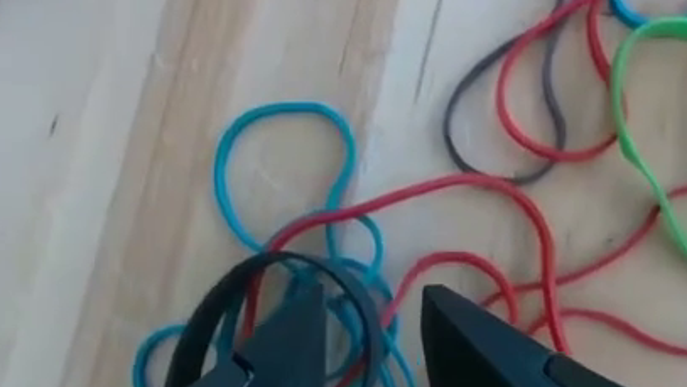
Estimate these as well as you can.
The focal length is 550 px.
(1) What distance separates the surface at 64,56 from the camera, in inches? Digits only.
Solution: 6.9
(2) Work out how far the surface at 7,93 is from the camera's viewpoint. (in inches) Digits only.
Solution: 6.9
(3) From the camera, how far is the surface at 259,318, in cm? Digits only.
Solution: 14.5
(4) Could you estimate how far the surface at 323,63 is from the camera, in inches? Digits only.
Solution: 6.4
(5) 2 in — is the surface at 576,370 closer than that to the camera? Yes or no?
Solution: No.
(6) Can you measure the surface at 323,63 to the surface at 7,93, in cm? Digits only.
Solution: 10.3
